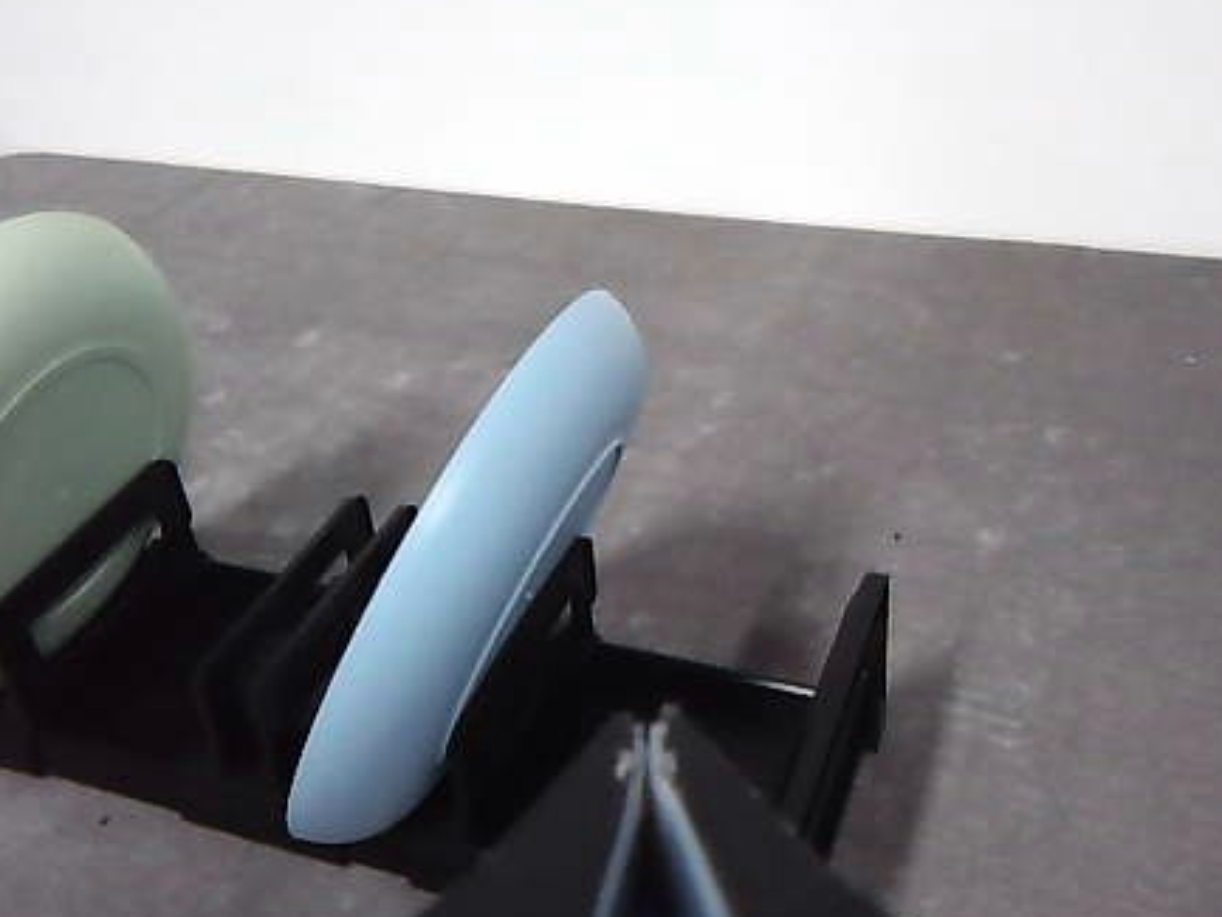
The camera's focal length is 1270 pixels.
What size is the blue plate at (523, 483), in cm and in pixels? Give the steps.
True span: about 17.9 cm
Edge pixels: (311, 840), (625, 314)
Apparent span = sqrt((625 - 311)^2 + (840 - 314)^2) = 613 px
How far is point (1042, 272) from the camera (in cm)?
73.6
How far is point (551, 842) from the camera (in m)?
0.100
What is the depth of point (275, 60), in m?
0.891
